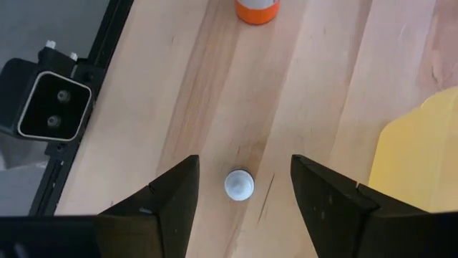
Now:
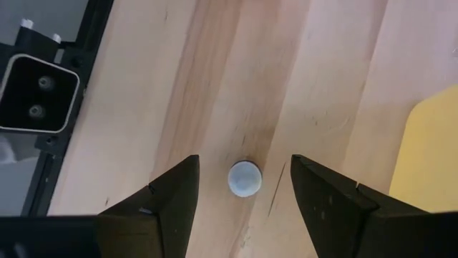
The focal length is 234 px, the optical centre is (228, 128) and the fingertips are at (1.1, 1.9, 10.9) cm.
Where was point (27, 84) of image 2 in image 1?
[48, 97]
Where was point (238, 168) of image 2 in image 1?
[234, 176]
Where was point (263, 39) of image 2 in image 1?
[257, 65]
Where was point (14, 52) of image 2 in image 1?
[41, 70]
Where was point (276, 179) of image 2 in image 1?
[267, 186]
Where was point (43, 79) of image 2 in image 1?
[61, 93]
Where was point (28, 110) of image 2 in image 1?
[46, 119]
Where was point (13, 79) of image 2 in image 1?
[37, 93]
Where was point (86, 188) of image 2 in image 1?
[92, 193]
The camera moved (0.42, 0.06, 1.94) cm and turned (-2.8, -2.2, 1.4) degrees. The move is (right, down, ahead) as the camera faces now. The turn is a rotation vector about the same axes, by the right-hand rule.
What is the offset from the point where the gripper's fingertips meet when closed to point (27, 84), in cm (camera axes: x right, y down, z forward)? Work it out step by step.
In image 1: (48, 97)
Lens distortion: small
Corrected for the turn = (48, 97) rotated by (2.8, 2.2, -1.4) degrees = (60, 91)
Disparity in x = 60 - 27 = 33 px
Pixels from centre = 60 - 228 = -168 px
Depth = (focal length * move right - pixels from centre * move ahead) / disparity = (234 * 0.42 - (-168) * 1.94) / 33 = (98.28 - (-325.92)) / 33 = 424.2 / 33 = 12.9 cm
Right of the camera = (x - centre x) * depth / focal length = (27 - 228) * 12.9 / 234 = -11.1 cm
Down from the camera = (y - centre y) * depth / focal length = (84 - 128) * 12.9 / 234 = -2.4 cm
Offset = (right, down, depth) - fingertips = (-11.1, -2.4, 12.9) - (1.1, 1.9, 10.9) = (-12.2, -4.3, 2.0) cm
Would the fingertips close on that exact spot? no
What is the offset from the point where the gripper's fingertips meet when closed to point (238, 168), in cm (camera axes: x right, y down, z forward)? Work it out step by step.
In image 1: (234, 176)
Lens distortion: small
Corrected for the turn = (234, 176) rotated by (2.8, 2.2, -1.4) degrees = (244, 164)
Disparity in x = 244 - 238 = 6 px, too small to triangulate
Estimated depth: about 12.2 cm
Right of the camera = (x - centre x) * depth / focal length = (238 - 228) * 12.2 / 234 = 0.5 cm
Down from the camera = (y - centre y) * depth / focal length = (168 - 128) * 12.2 / 234 = 2.1 cm
Offset = (right, down, depth) - fingertips = (0.5, 2.1, 12.2) - (1.1, 1.9, 10.9) = (-0.6, 0.2, 1.3) cm
Would the fingertips close on that exact spot? maybe
